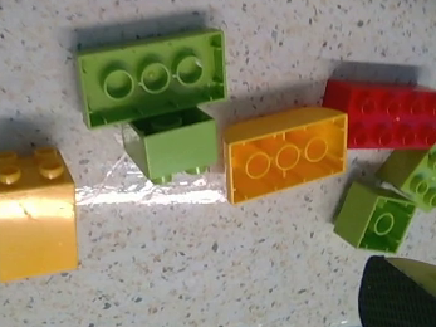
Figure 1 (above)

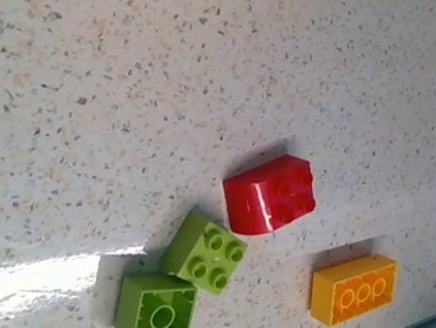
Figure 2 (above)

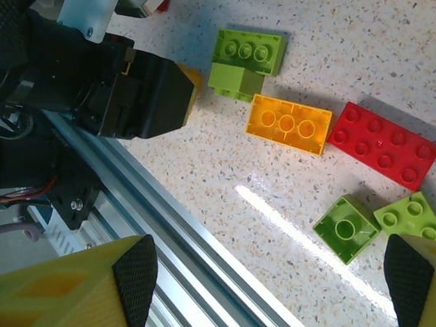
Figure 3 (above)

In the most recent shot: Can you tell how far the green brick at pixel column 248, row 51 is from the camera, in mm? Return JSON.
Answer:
{"answer_mm": 273}
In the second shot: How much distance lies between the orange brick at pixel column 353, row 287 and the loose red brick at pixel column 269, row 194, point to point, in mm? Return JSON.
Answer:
{"answer_mm": 107}
